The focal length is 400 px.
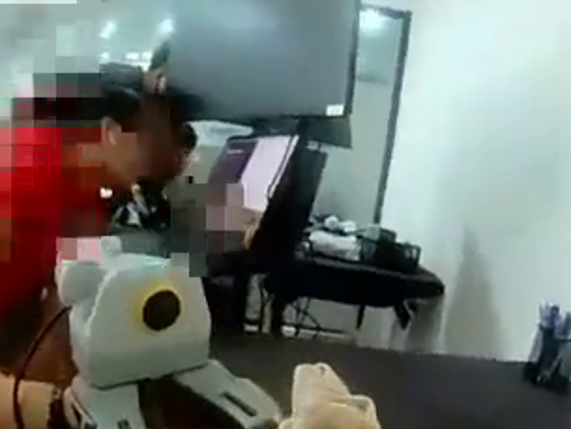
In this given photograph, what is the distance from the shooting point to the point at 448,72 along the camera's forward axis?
159.4 cm

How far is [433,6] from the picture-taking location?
1.894m

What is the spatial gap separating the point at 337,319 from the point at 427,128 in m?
1.305

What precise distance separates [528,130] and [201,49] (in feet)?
2.758

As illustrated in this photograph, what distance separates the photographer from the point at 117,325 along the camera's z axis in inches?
7.29

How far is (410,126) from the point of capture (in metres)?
2.091

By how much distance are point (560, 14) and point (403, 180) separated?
1.407m

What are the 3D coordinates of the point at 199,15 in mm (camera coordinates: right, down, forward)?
(-209, -478, 848)

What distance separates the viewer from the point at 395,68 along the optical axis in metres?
2.438

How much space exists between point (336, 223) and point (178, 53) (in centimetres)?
144.1

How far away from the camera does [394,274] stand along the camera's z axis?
1314 millimetres

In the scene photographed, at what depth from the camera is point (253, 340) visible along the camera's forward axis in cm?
63.2

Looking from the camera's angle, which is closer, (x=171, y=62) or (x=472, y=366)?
(x=472, y=366)

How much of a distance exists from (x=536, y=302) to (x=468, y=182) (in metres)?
0.589

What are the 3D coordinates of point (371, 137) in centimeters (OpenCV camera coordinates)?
(54.9, -50.6, 249.7)

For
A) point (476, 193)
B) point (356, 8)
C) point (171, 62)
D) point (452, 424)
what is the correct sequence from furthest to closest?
point (476, 193) → point (171, 62) → point (356, 8) → point (452, 424)

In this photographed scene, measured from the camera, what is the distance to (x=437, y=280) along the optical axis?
1.331m

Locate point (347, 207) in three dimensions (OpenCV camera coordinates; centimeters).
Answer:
(39.9, -5.2, 255.5)

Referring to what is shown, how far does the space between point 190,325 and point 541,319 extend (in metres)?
0.637

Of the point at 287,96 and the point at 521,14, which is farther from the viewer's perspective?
the point at 521,14

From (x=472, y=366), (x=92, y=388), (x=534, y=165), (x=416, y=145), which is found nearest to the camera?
(x=92, y=388)

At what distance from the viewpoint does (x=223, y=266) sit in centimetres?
65.7
